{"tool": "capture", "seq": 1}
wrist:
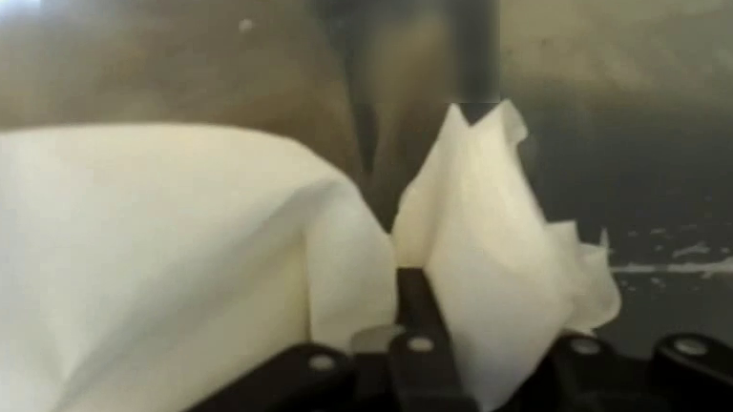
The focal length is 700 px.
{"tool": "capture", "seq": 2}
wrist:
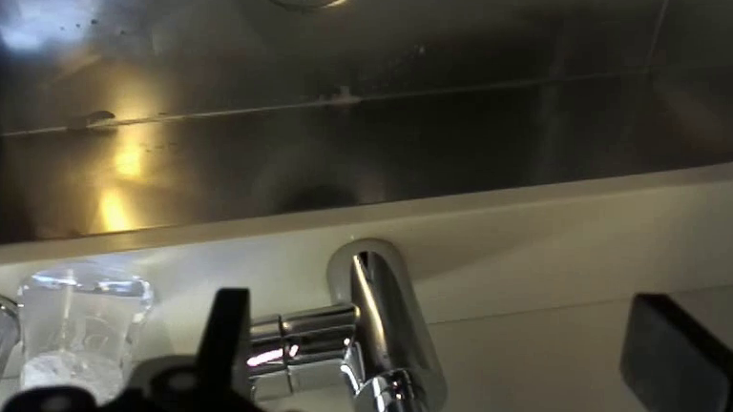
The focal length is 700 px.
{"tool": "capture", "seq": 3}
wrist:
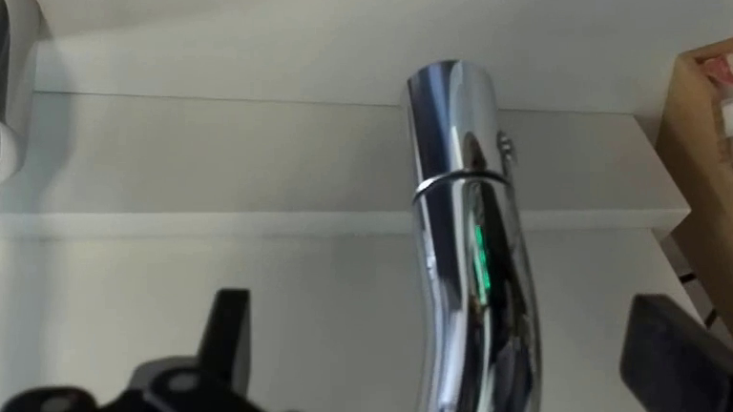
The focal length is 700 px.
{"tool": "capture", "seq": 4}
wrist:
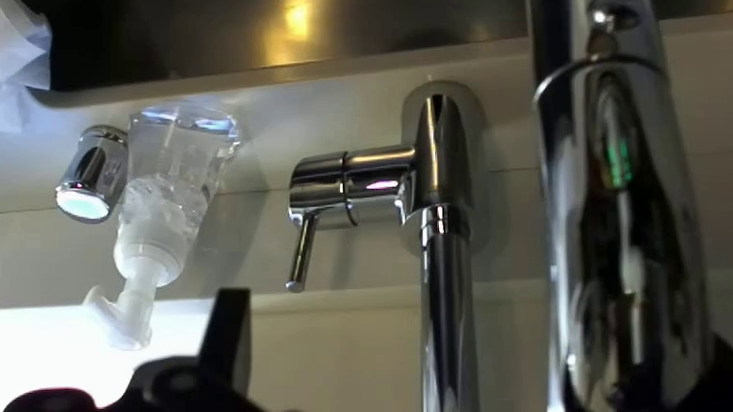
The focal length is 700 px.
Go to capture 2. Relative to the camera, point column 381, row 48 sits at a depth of 56.6 cm.
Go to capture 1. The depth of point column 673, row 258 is 21.9 cm.
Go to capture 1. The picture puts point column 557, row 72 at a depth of 17.9 cm.
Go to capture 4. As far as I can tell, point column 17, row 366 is 54.4 cm from the camera.
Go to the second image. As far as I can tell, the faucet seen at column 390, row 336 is 39.2 cm from the camera.
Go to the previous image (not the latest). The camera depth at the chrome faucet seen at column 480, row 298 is 17.7 cm.
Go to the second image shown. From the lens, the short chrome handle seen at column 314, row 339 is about 39.2 cm away.
